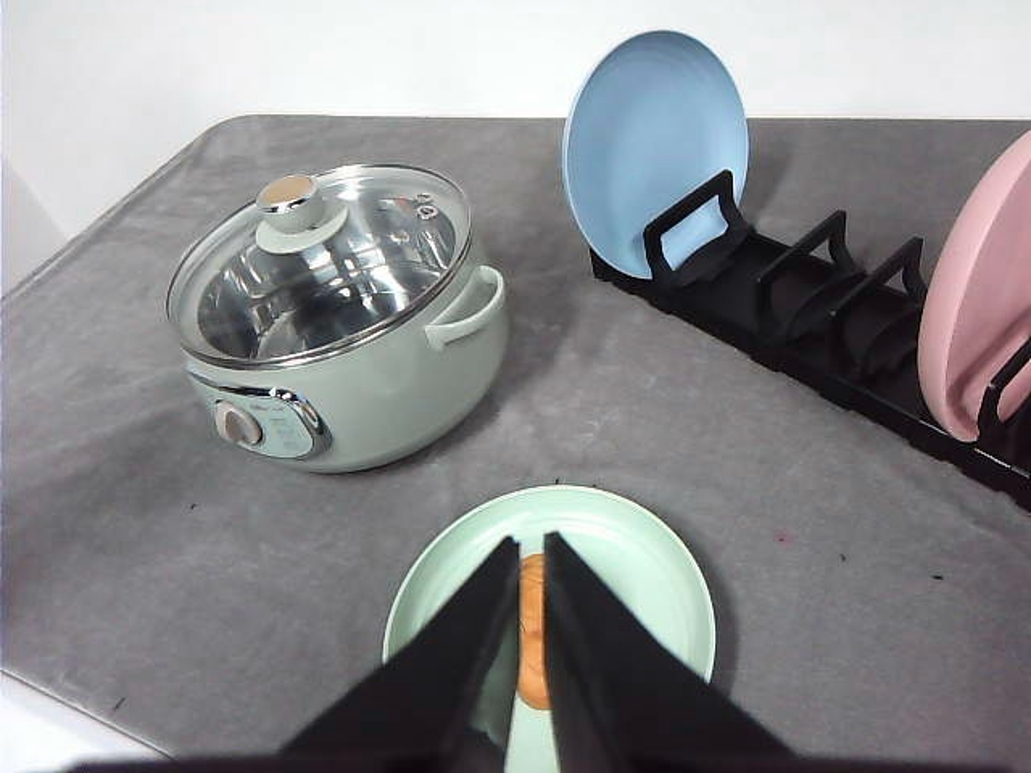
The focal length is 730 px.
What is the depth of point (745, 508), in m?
0.495
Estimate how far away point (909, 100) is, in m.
0.759
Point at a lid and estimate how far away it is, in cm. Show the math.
Location: (342, 221)
Endpoints: (168, 315), (467, 208)
Span in the image = sqrt((467 - 168)**2 + (315 - 208)**2) = 318 px
Physical span ~ 23.5 cm
Distance from the camera = focal length * physical span / span in the image = 730 * 23.5 / 318 = 53.9 cm
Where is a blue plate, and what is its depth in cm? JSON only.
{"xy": [656, 124], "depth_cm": 63.2}
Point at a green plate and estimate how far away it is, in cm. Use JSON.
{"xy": [629, 546], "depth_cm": 48.0}
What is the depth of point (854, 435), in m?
0.517
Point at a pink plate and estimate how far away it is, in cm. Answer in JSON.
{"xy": [960, 318], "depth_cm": 38.4}
